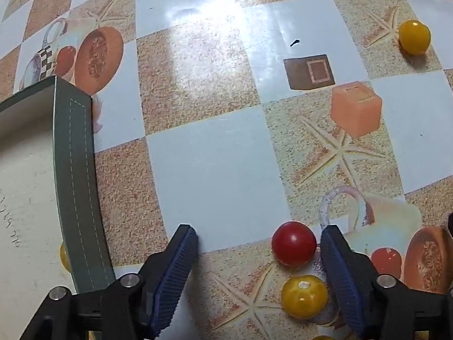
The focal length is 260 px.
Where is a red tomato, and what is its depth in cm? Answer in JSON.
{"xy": [294, 244], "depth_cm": 10.8}
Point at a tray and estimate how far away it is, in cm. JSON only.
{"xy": [80, 178], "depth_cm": 11.2}
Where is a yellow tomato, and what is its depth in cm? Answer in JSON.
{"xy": [304, 297], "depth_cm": 10.4}
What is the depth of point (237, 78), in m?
0.13
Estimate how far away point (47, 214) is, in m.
0.12
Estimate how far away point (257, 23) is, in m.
0.14
